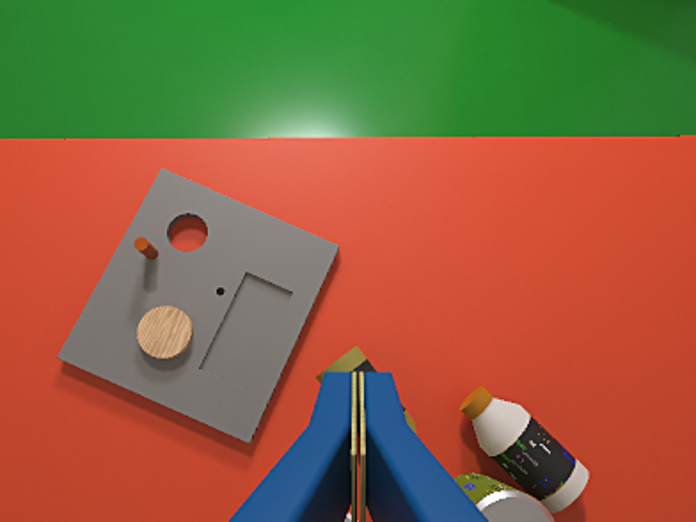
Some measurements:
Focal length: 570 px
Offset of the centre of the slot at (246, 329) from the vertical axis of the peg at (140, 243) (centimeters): 11.5 centimeters
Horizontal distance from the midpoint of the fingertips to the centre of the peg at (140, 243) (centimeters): 21.4 centimeters
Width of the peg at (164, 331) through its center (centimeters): 4.7 centimeters
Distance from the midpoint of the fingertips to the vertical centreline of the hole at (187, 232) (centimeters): 20.7 centimeters
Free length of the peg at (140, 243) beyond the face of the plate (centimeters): 3.5 centimeters
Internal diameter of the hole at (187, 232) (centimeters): 3.8 centimeters
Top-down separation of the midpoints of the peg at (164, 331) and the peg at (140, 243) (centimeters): 7.7 centimeters
